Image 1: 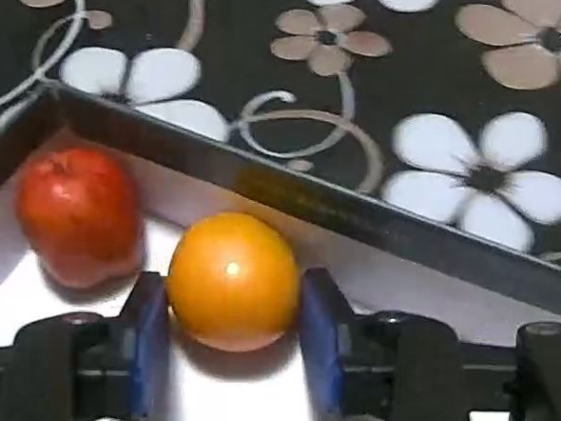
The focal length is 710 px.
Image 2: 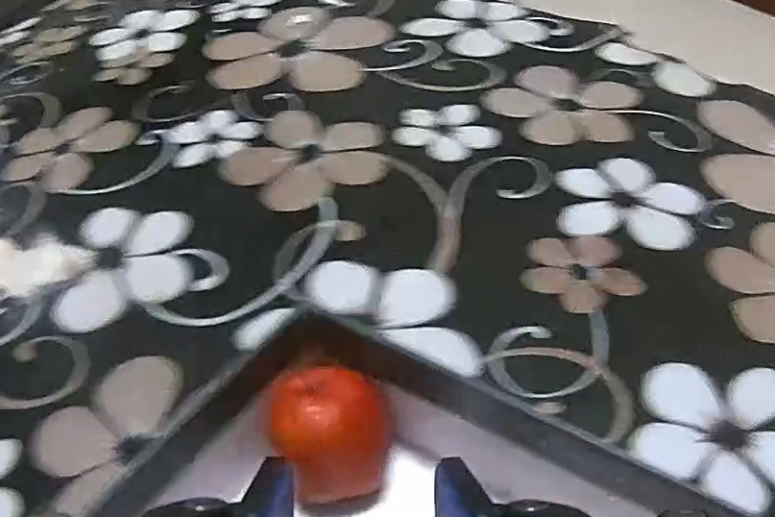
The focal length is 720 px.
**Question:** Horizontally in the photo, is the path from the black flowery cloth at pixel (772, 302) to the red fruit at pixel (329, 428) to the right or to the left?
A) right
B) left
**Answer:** B

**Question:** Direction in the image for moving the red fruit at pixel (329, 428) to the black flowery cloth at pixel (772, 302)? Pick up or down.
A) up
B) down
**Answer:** A

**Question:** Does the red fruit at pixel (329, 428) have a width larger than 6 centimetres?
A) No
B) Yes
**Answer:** A

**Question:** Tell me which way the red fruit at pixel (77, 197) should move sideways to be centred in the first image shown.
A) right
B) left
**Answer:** A

